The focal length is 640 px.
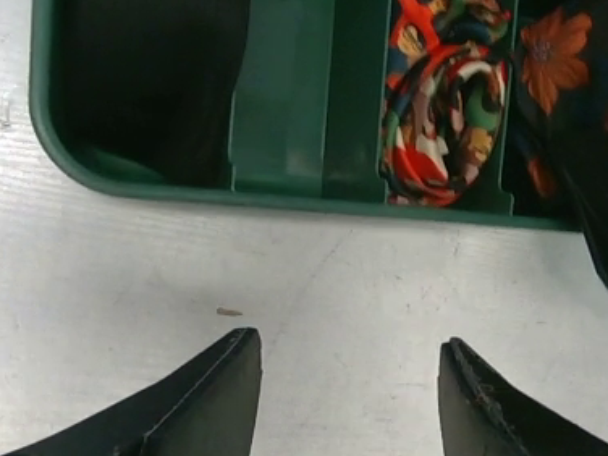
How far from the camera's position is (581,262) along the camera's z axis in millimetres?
374

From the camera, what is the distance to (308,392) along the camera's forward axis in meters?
0.32

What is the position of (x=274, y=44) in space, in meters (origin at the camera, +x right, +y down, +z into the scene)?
(-0.013, -0.085, 0.306)

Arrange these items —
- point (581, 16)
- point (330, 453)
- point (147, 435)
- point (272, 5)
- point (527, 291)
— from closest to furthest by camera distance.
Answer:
point (147, 435) → point (581, 16) → point (272, 5) → point (330, 453) → point (527, 291)

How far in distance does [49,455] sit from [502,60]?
238 millimetres

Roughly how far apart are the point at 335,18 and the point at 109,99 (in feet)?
0.41

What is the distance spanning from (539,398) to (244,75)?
250mm

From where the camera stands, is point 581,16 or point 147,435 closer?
point 147,435

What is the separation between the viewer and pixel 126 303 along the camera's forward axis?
0.29 m

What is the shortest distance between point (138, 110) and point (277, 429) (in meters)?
0.17

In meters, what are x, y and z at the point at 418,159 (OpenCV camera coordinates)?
(0.047, -0.028, 0.258)

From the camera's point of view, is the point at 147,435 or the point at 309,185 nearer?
the point at 147,435

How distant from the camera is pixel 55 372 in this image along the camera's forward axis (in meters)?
0.29

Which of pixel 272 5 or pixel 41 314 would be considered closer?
pixel 41 314

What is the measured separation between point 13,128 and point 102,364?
0.11 m

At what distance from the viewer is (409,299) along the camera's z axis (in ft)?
1.11

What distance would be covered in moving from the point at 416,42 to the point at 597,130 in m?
0.08

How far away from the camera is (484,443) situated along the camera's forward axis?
0.09 m

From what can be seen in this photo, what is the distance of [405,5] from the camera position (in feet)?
0.86

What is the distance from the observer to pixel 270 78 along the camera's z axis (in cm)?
30.6

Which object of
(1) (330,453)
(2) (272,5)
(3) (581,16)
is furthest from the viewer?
(1) (330,453)

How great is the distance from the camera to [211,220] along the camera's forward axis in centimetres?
30.5

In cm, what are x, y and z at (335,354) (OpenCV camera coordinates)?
(1.7, 6.6, 32.6)
